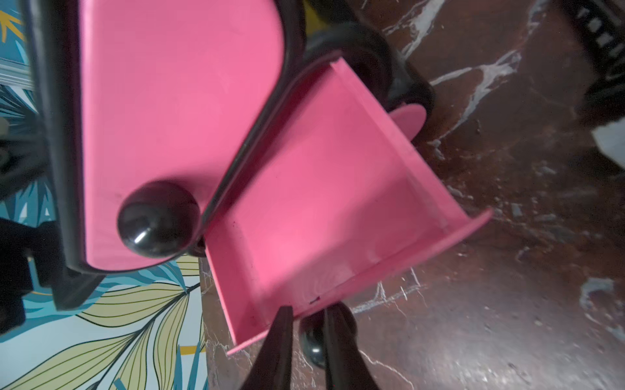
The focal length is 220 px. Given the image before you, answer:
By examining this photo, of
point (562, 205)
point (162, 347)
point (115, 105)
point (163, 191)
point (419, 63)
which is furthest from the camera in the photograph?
point (162, 347)

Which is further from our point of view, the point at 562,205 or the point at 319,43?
the point at 562,205

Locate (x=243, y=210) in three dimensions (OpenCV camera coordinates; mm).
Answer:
(-46, 12, 159)

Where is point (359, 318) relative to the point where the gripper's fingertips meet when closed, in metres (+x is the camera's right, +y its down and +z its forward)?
(0.047, 0.054, 0.100)

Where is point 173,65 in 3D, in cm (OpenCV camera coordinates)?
(-3.8, -3.4, 6.2)

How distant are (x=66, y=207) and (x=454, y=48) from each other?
0.752 feet

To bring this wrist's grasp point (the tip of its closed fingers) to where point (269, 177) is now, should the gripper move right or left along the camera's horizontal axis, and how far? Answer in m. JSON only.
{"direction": "left", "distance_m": 0.024}

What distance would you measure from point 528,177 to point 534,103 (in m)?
0.038

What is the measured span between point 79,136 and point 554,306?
0.218 metres

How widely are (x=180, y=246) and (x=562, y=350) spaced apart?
195 mm

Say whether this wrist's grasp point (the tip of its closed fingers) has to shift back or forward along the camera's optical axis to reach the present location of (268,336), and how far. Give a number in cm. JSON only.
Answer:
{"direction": "back", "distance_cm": 2.0}

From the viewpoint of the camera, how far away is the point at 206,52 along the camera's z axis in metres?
0.063

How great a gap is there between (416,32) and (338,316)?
193 millimetres

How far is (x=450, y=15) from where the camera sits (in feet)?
0.497

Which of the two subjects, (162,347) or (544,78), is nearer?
(544,78)

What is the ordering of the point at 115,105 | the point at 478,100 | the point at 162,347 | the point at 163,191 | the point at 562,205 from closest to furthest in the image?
the point at 115,105, the point at 163,191, the point at 562,205, the point at 478,100, the point at 162,347

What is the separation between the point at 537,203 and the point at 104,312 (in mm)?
656

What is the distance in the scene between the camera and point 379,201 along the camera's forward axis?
0.098m

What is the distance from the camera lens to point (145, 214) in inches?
3.41

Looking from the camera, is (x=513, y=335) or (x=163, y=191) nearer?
(x=163, y=191)

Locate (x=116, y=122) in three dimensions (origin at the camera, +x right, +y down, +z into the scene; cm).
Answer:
(-6.0, -2.0, 6.9)

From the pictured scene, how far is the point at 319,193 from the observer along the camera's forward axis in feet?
0.384

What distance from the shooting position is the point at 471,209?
0.140 metres

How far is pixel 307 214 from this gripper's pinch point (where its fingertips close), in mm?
49

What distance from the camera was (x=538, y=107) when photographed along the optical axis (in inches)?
4.72

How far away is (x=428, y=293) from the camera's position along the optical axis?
0.156 m

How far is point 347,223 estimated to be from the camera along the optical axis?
10.9 centimetres
